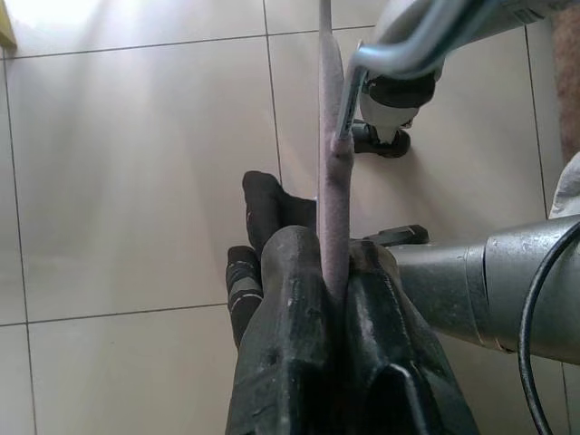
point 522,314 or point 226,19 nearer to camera point 522,314
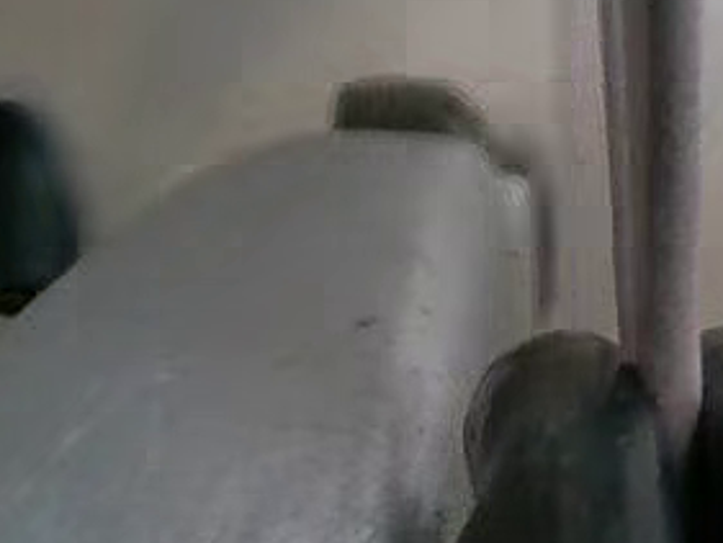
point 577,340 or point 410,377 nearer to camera point 577,340
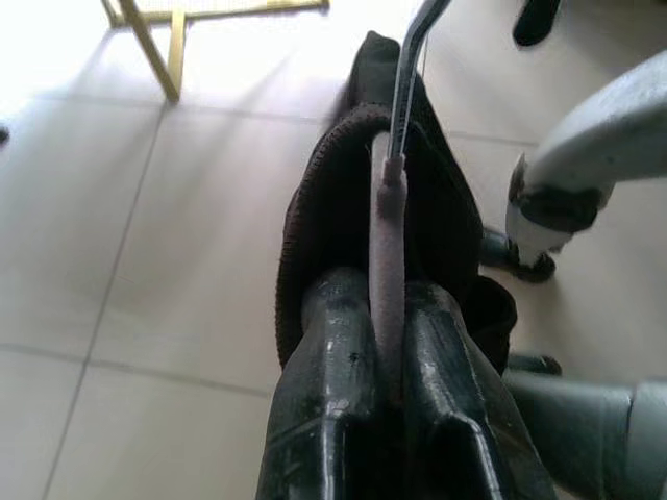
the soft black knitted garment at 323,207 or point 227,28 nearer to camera the soft black knitted garment at 323,207
